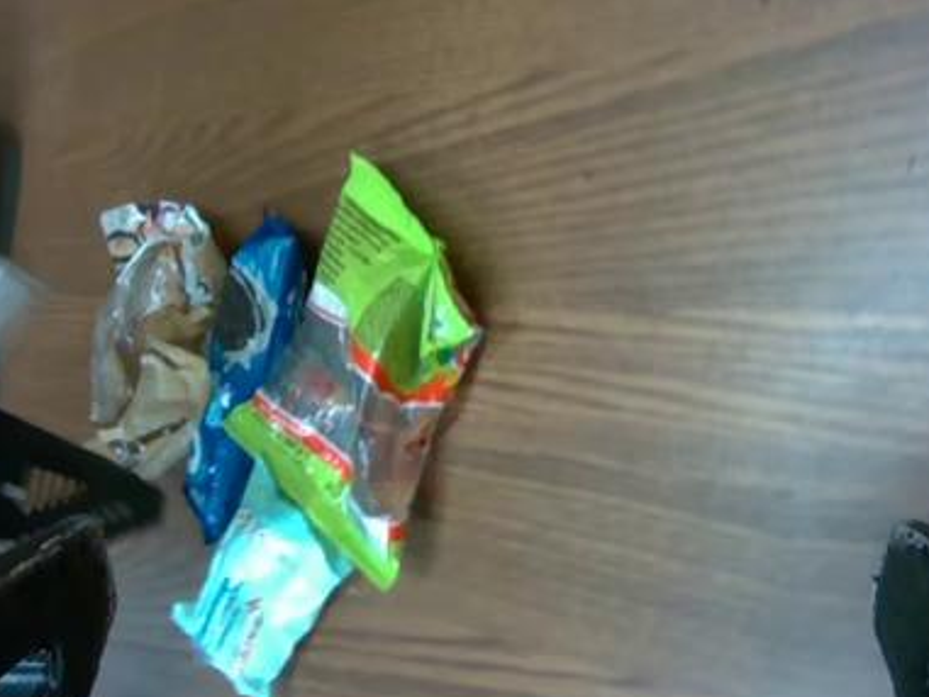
If the robot picked up the snack packet at (279, 571) and carried it over to the blue packet at (262, 298), would it move up or down in the image?

Up.

Down or up in the picture: which way must the green packet at (337, 422) go to end up at the blue packet at (262, 298)?

Up.

what side of the green packet at (337, 422) is the gripper on, horizontally speaking, in this image?

Right.

Right or left — which way should the gripper go to back away from the blue packet at (262, 298)?

Right.

is the snack packet at (279, 571) on the right or left of the robot hand in this shot?

Left.

